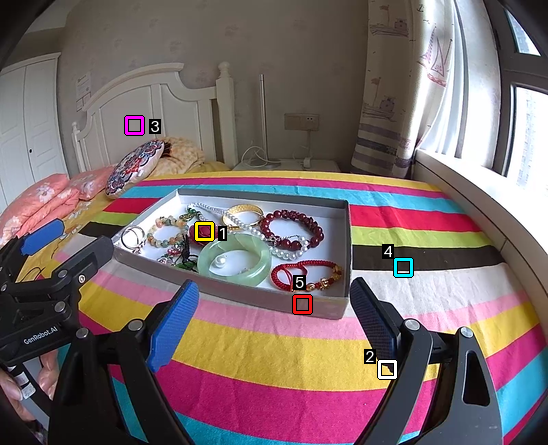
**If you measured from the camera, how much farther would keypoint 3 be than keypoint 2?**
0.90 metres.

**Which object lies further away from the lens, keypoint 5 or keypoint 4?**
Keypoint 4.

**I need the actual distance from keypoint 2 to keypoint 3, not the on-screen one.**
1.55 metres.

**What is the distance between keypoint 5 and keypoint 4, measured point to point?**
0.14 metres.

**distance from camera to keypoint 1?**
0.25 metres.

